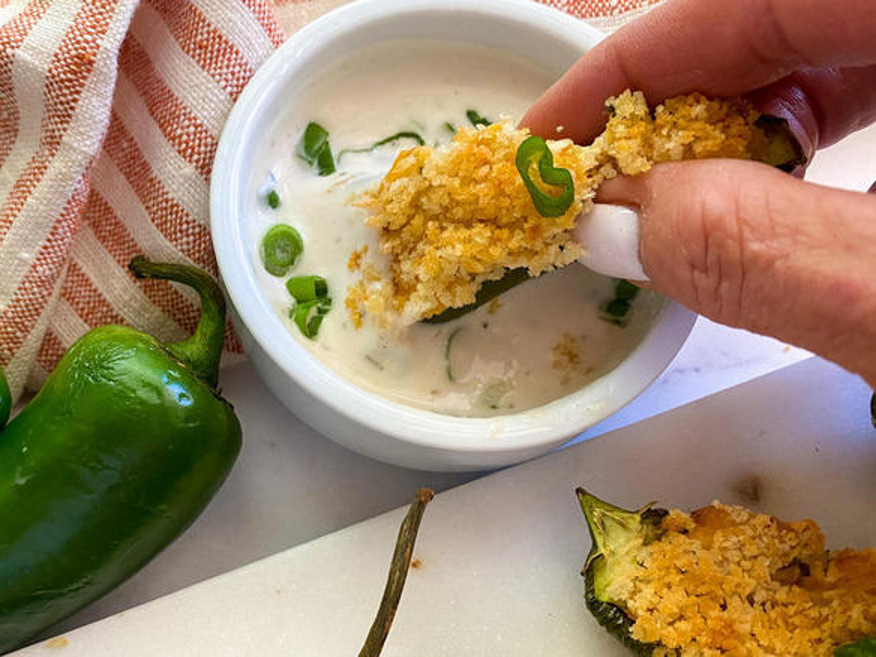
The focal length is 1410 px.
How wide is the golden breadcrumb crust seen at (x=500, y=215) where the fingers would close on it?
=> 2.5 cm
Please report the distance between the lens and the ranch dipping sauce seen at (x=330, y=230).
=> 25.7 cm
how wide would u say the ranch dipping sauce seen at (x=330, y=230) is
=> 7.1 cm
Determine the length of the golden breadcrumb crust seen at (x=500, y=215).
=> 7.2 cm
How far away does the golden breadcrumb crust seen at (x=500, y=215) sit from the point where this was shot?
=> 23.2 cm
